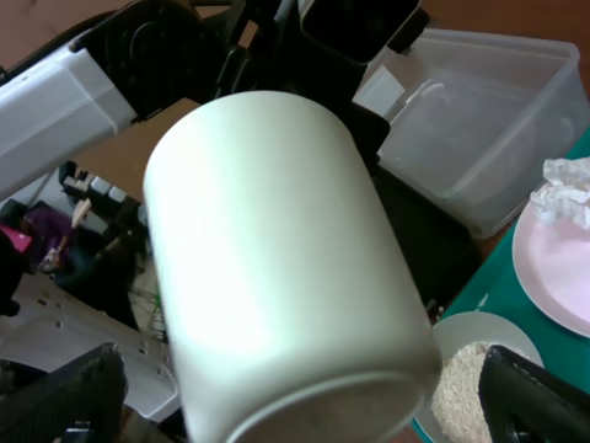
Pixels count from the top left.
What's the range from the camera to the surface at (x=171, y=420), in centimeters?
43.0 cm
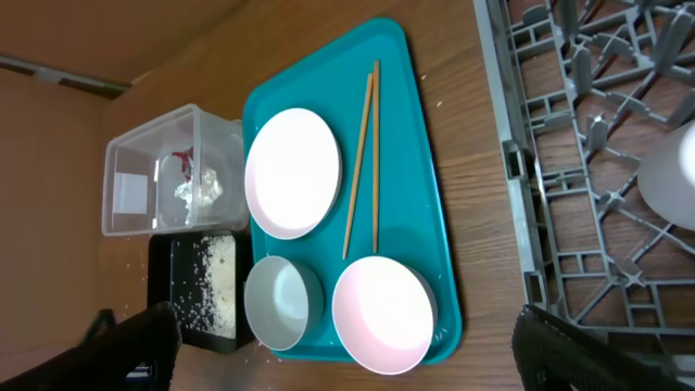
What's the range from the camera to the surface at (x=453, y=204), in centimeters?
38.0 cm
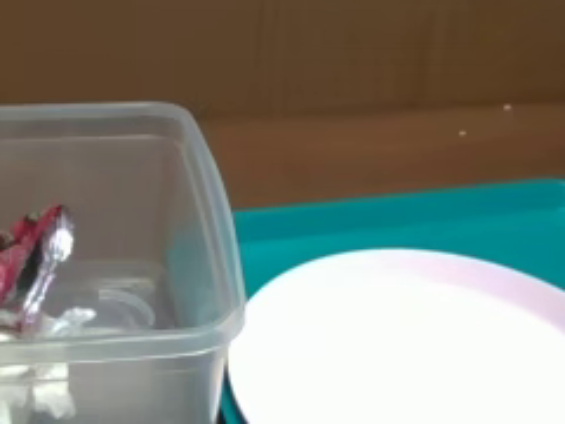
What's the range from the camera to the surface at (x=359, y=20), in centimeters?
61.6 cm
